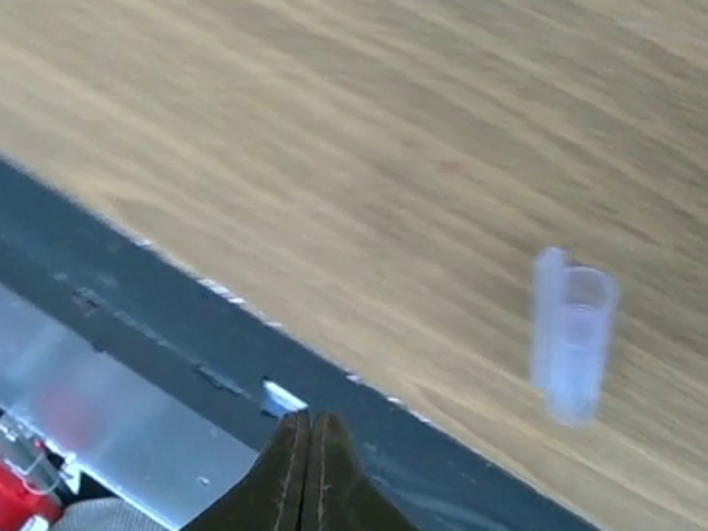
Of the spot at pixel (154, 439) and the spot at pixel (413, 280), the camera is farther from the spot at pixel (154, 439).
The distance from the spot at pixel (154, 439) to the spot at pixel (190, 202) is 29.8 centimetres.
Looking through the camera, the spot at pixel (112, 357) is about 35.9 centimetres away.
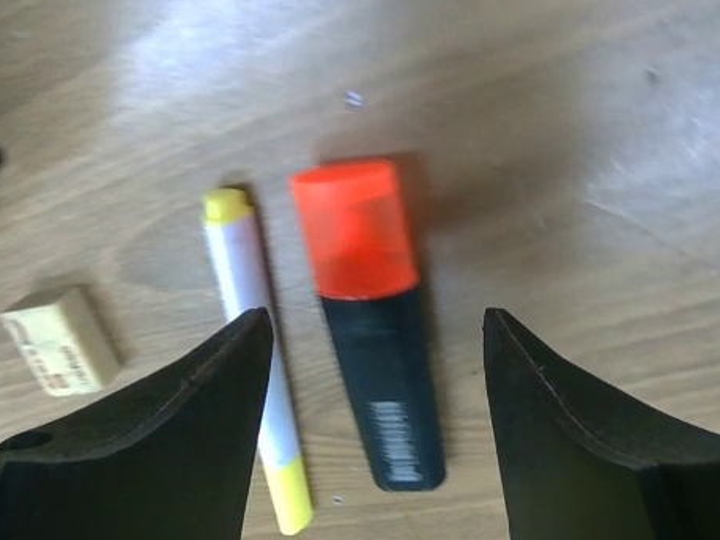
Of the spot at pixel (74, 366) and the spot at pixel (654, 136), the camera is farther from the spot at pixel (74, 366).
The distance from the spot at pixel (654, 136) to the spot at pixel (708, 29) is 2.6 centimetres.
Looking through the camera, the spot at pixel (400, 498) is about 21.2 centimetres away.
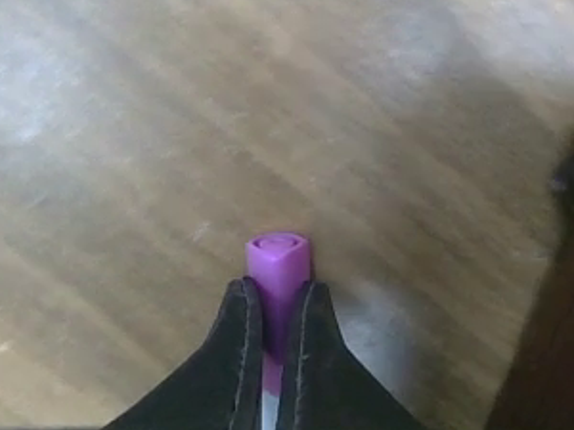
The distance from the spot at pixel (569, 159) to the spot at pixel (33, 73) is 10.3 centimetres.
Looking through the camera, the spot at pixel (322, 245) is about 15.2 centimetres away.
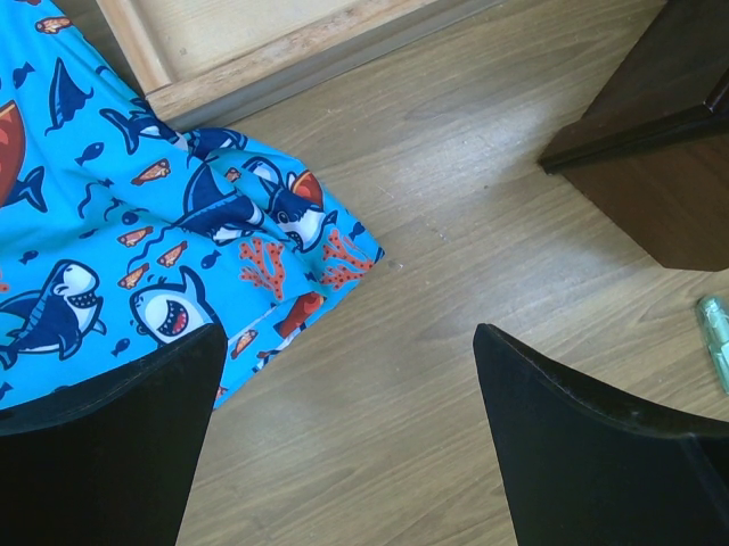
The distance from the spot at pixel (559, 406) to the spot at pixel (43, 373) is 32.5 centimetres.
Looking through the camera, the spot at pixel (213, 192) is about 25.9 centimetres away.
